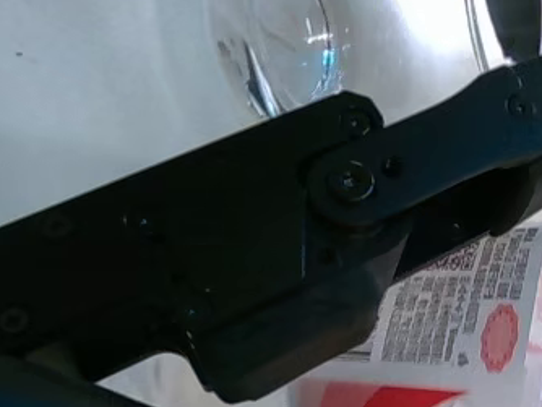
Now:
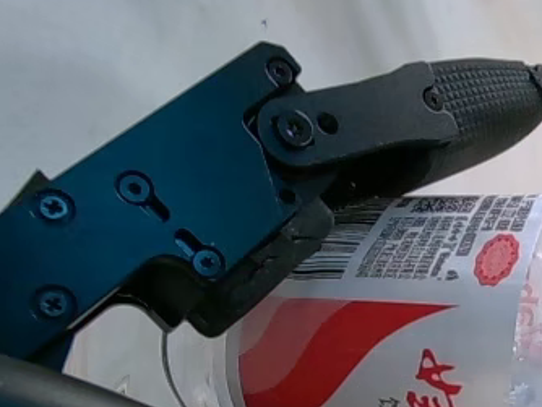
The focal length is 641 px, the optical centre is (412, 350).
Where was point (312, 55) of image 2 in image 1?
hidden
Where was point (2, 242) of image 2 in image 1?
on the gripper
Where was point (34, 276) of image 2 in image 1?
on the gripper
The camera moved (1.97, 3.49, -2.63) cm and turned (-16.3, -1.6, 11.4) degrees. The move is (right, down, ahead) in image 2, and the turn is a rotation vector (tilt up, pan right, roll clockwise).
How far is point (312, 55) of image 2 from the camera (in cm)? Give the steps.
In image 1: hidden, so can't triangulate
Depth by eye ≈ 27.3 cm
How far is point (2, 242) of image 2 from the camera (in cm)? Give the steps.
In image 1: it moves with the camera, so can't triangulate
Depth by eye ≈ 6.8 cm
